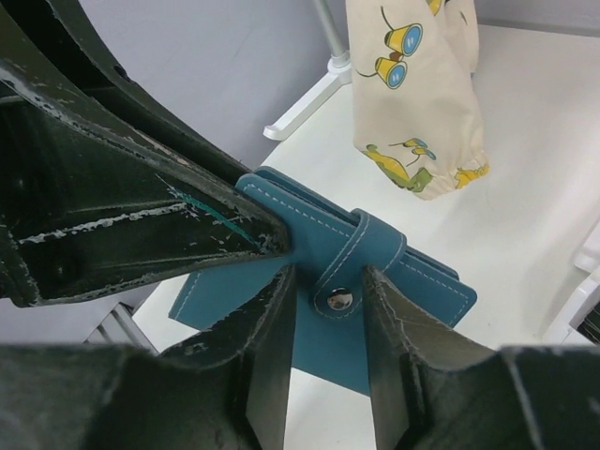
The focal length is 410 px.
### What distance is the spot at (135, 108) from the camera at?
13.9 centimeters

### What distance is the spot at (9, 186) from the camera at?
12.3 centimeters

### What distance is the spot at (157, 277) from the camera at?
14.1 centimeters

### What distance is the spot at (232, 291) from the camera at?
15.4 centimeters

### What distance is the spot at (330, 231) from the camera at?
14.3 centimeters

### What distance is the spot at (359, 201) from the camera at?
55.8 centimeters

